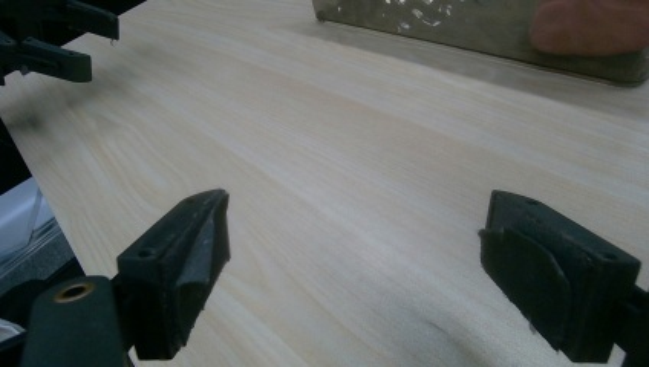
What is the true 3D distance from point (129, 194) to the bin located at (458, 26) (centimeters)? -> 25.0 centimeters
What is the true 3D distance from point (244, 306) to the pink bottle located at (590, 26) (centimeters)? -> 22.8 centimeters
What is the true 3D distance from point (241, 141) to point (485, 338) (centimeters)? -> 18.3 centimeters
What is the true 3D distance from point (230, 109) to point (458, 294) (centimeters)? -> 20.6 centimeters
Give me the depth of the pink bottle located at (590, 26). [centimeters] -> 17.6 centimeters
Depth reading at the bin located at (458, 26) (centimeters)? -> 22.4 centimeters
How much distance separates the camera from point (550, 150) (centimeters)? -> 17.0 centimeters
